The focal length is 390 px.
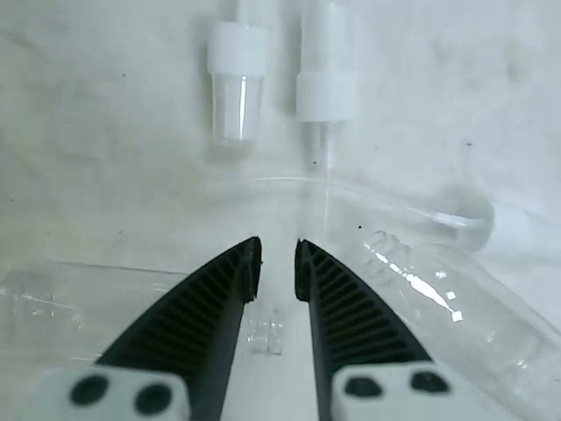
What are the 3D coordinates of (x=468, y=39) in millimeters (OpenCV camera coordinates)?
(67, -63, 146)

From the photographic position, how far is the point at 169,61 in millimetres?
152

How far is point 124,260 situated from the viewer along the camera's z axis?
177 mm

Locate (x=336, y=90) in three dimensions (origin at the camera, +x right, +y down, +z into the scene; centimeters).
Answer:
(1.7, -4.1, 13.6)

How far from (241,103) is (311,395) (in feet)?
0.47

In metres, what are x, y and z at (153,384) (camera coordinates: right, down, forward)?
(-0.025, 0.032, 0.073)

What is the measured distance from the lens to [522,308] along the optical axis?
0.18m

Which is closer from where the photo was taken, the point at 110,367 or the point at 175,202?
the point at 110,367

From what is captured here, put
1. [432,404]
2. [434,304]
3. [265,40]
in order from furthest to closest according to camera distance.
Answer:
[434,304], [265,40], [432,404]

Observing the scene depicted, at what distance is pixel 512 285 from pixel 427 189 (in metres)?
0.06

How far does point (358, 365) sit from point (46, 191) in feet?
0.49

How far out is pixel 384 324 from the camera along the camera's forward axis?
0.314 ft

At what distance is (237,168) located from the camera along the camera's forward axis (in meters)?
0.16

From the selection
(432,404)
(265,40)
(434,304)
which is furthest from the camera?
(434,304)

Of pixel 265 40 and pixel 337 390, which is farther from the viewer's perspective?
pixel 265 40

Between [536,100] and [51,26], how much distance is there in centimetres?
18.7

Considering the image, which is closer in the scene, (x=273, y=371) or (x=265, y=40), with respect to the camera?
(x=265, y=40)

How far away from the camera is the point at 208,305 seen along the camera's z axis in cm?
10.4

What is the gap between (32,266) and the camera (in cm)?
17.9

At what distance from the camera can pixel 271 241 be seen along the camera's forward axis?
17.1 cm

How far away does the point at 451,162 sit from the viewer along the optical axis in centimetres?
15.9

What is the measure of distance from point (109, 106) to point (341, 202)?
101mm

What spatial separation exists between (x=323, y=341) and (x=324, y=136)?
9.0 centimetres
